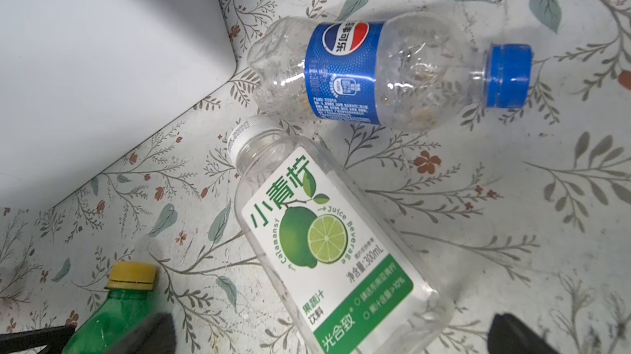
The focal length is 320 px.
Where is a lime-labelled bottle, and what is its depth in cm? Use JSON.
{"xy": [366, 304], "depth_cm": 14.7}
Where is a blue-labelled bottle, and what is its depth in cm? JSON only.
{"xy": [398, 74], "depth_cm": 16.2}
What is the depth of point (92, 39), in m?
0.21
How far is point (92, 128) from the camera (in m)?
0.27
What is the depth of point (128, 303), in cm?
23.1
